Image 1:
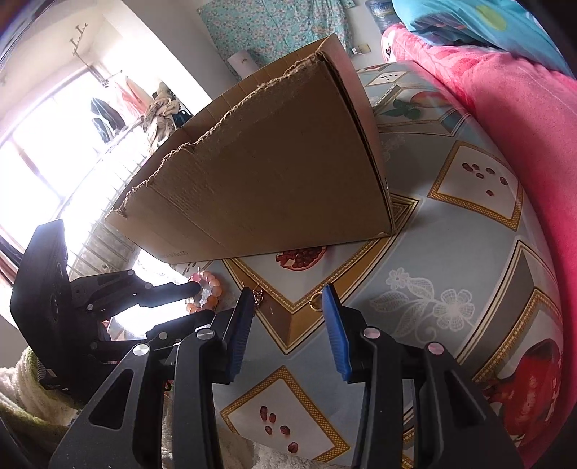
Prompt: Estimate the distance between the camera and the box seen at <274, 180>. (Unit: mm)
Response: It's about 114 mm away.

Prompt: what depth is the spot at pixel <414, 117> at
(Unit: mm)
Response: Roughly 177 mm.

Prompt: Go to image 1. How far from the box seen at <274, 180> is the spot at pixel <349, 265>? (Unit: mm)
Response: 73 mm or so.

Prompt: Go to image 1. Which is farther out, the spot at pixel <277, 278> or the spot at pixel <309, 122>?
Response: The spot at pixel <277, 278>, it's more distant.

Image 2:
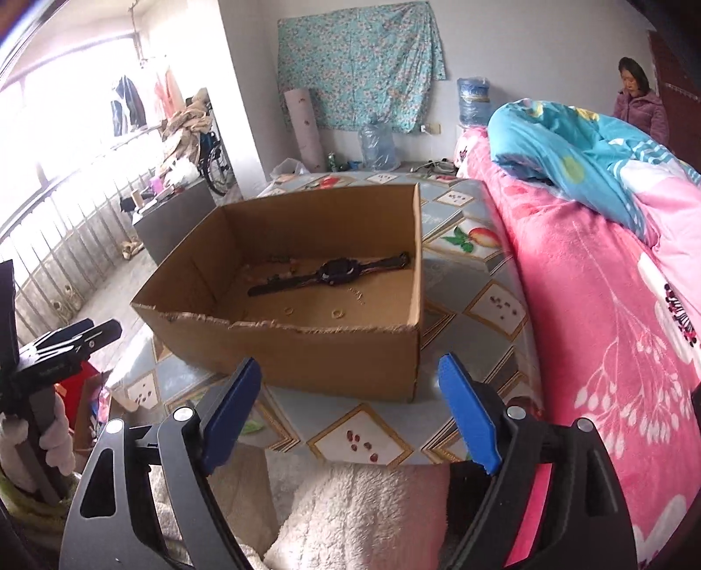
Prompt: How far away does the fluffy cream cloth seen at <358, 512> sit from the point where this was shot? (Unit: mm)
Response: Roughly 164 mm from the viewpoint.

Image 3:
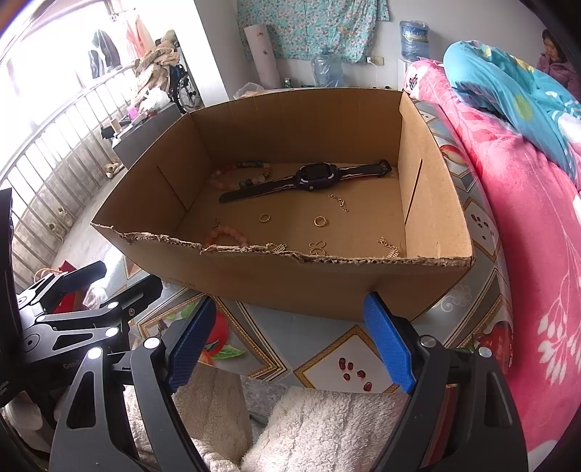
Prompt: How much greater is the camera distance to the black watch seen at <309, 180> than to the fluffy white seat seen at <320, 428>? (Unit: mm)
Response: Around 133 mm, I think.

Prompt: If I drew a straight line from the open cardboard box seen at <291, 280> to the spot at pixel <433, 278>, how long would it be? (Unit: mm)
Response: Around 75 mm.

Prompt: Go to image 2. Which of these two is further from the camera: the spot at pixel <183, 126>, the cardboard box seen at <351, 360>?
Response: The spot at pixel <183, 126> is further.

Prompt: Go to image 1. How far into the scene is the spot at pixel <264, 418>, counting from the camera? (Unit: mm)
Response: The camera is 105 mm from the spot at pixel <264, 418>.

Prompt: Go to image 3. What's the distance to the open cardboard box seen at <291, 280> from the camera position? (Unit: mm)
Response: Roughly 122 mm from the viewpoint.

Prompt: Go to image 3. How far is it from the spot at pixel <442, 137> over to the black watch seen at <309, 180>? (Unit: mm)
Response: 265 mm or so.

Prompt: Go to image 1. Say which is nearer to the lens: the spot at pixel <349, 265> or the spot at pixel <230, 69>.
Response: Closer: the spot at pixel <349, 265>

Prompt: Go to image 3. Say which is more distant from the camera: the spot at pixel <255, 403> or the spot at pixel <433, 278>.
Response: The spot at pixel <255, 403> is deeper.

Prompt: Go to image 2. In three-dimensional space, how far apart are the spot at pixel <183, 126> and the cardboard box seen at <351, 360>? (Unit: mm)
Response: Around 2397 mm, point to point.

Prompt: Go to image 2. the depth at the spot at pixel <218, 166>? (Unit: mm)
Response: Around 2027 mm.

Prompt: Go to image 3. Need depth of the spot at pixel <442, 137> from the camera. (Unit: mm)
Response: Maybe 290 mm.

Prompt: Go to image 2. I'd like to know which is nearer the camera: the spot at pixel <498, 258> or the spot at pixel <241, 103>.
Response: Pretty sure it's the spot at pixel <498, 258>.

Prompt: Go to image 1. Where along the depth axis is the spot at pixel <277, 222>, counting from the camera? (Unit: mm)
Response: 146 mm from the camera.

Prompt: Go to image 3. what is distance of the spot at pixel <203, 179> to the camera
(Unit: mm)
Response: 334 mm, roughly.

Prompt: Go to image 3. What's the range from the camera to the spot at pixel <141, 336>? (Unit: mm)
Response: I'd estimate 208 mm.

